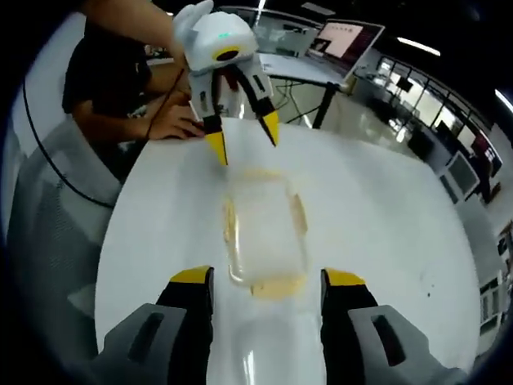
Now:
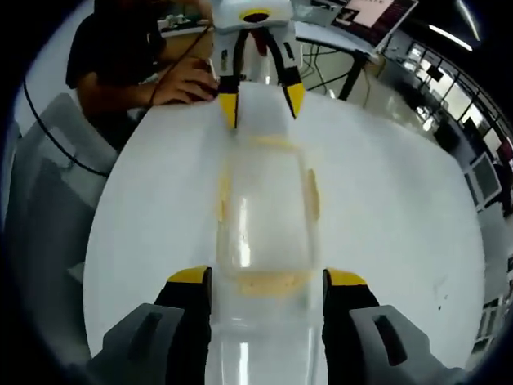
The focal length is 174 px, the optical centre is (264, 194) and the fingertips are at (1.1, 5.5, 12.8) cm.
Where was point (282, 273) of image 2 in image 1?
[280, 278]
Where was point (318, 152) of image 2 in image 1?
[301, 178]
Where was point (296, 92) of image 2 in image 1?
[272, 121]
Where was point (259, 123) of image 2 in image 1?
[246, 154]
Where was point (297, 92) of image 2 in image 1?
[273, 121]
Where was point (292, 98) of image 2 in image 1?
[270, 127]
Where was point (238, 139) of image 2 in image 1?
[229, 171]
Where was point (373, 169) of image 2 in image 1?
[349, 187]
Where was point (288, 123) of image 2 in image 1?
[270, 151]
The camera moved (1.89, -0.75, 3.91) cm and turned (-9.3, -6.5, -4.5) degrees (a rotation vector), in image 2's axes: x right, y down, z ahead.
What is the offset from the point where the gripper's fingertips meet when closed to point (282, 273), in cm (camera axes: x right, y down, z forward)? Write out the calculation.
Same point in image 1: (280, 278)
Lens distortion: too large to triangulate
Depth by eye: about 16.4 cm
Right of the camera: about 1.8 cm
Down from the camera: about 8.1 cm
From the fingertips = (right, down, depth) - fingertips = (1.8, 8.1, 16.4) - (1.1, 5.5, 12.8) = (0.7, 2.6, 3.6) cm
Between the fingers? no
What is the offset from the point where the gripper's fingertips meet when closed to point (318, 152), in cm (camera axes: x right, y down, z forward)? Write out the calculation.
Same point in image 1: (301, 178)
Lens distortion: small
Corrected for the turn = (301, 178) rotated by (9.3, 6.5, 4.5) degrees = (326, 152)
Disparity in x = 326 - 318 = 8 px, too small to triangulate
Depth by eye: about 25.2 cm
Right of the camera: about 8.3 cm
Down from the camera: about -6.4 cm
From the fingertips = (right, down, depth) - fingertips = (8.3, -6.4, 25.2) - (1.1, 5.5, 12.8) = (7.2, -11.9, 12.4) cm
Between the fingers? no
